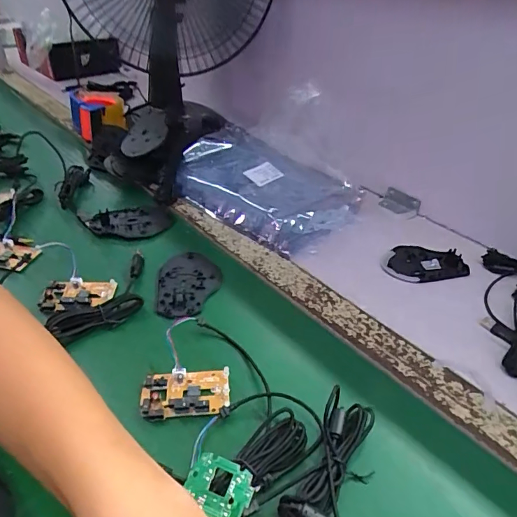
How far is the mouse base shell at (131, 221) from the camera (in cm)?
60.1
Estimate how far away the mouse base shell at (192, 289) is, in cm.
50.6
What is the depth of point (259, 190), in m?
0.634
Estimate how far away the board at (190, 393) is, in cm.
38.4
